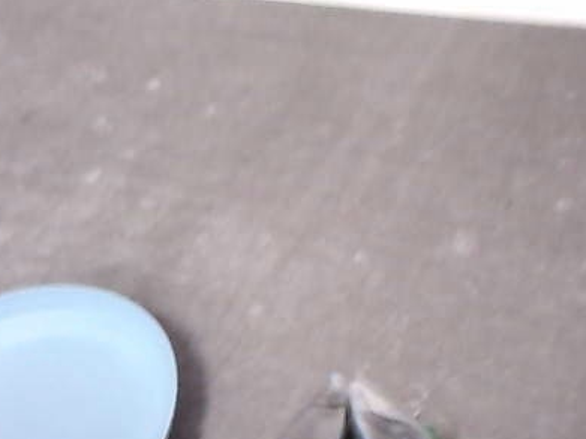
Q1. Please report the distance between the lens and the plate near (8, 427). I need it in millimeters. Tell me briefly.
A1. Its depth is about 409 millimeters.

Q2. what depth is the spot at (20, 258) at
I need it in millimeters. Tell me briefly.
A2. Maybe 535 millimeters.

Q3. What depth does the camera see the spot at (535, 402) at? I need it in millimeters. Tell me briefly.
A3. Roughly 380 millimeters from the viewpoint.

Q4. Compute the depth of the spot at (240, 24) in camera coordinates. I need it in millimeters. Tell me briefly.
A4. About 783 millimeters from the camera.

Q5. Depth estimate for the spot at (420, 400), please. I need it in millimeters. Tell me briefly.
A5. Estimated at 392 millimeters.

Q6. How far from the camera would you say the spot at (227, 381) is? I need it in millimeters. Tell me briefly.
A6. About 423 millimeters.

